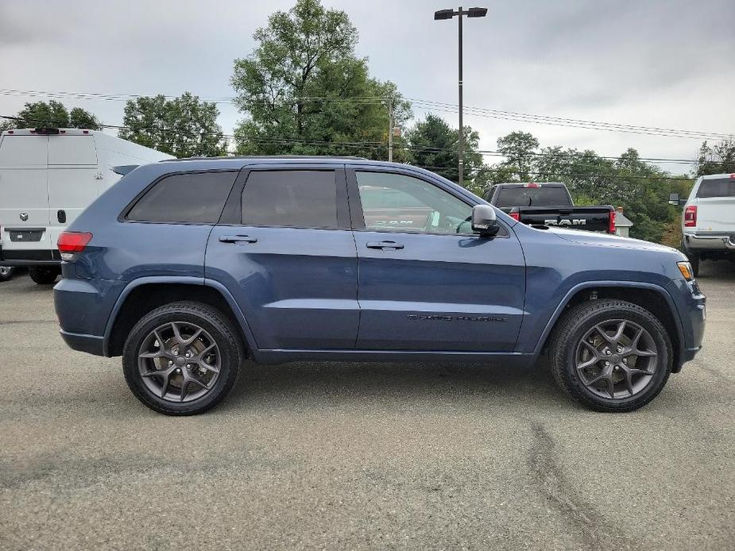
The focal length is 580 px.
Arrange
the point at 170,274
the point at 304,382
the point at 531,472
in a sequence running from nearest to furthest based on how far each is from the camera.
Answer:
1. the point at 531,472
2. the point at 170,274
3. the point at 304,382

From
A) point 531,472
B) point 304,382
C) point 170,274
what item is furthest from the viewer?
point 304,382

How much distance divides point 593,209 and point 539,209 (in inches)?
31.5

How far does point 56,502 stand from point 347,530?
4.73ft

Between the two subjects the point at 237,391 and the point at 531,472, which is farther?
the point at 237,391

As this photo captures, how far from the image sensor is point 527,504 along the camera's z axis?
277cm

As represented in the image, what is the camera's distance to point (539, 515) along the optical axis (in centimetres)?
267

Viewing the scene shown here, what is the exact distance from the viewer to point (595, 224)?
8.83 meters

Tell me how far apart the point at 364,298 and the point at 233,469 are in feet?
4.55

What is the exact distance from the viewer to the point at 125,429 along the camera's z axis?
12.4 ft

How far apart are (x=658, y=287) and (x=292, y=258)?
251cm

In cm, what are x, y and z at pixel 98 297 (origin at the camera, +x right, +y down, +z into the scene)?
(-183, 15, 392)

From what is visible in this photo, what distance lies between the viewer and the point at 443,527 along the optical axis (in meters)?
2.58

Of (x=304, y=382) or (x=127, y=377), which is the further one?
(x=304, y=382)

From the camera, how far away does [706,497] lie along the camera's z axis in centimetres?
285

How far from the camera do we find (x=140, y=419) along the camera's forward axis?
3.94 m

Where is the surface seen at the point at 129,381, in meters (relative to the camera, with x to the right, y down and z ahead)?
(-1.61, 0.72, 3.92)

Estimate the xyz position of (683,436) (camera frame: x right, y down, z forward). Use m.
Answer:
(1.98, 1.01, 3.62)

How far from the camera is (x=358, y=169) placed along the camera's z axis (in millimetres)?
4168

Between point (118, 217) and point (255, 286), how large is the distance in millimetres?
1092

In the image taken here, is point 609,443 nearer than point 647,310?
Yes

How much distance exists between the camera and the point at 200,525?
2.59 metres

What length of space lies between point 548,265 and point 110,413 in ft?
10.6
